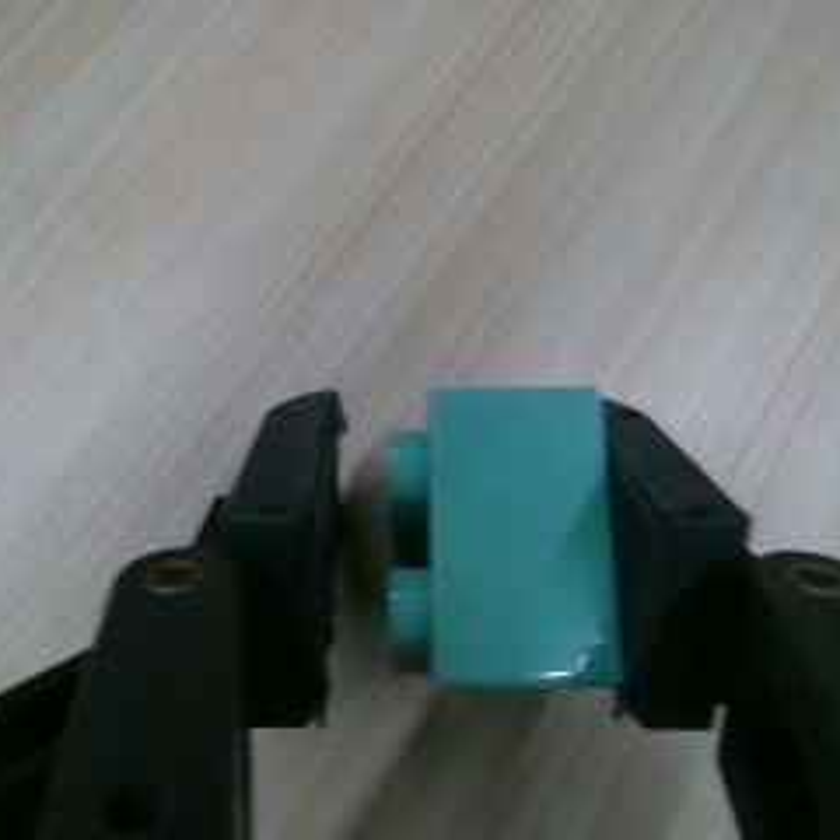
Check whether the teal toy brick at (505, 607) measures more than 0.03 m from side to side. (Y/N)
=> N.
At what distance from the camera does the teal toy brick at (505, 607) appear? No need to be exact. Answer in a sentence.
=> From where the picture was taken, the teal toy brick at (505, 607) is about 8 cm away.
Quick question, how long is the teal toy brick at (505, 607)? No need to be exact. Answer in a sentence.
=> The maximum extent of the teal toy brick at (505, 607) is roughly 3 cm.
